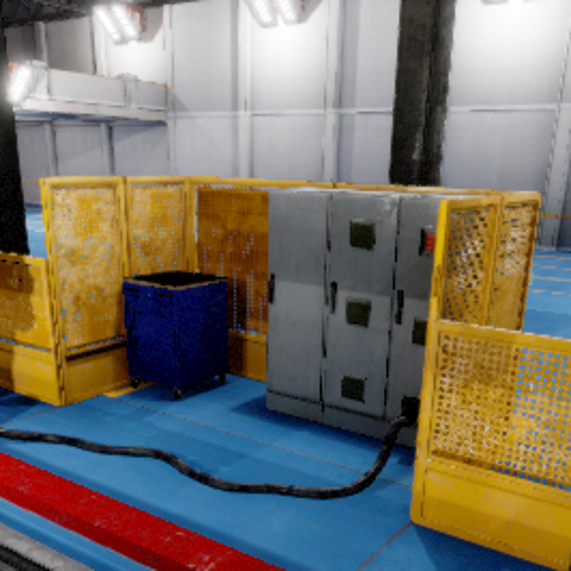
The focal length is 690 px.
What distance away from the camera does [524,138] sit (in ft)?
72.1

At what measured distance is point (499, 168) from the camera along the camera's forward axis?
2249 centimetres

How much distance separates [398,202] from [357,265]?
0.65 meters

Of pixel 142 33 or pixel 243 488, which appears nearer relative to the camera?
pixel 243 488

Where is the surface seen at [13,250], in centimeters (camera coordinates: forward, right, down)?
(1220, -465, -47)

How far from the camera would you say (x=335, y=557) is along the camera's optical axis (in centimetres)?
428

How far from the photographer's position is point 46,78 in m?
25.5

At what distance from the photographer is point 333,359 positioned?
21.3 feet

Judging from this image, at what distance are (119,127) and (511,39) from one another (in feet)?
57.4

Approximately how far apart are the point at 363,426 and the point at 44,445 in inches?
116

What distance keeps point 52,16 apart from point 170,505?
32.9m

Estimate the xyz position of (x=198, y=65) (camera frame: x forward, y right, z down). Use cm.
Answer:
(2908, -334, -815)

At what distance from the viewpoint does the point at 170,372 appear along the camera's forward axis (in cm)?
731

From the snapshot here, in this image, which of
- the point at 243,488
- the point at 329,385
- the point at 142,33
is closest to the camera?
the point at 243,488

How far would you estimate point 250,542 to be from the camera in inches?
175

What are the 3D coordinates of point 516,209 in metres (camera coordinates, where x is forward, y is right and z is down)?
(5.62, 1.83, -0.54)

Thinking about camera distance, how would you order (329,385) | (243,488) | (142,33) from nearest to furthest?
(243,488)
(329,385)
(142,33)

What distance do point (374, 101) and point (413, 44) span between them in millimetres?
17758

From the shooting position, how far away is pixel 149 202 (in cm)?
786

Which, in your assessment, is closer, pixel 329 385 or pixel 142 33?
pixel 329 385

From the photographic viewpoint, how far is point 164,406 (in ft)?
23.3

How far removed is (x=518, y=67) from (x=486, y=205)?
61.3 ft
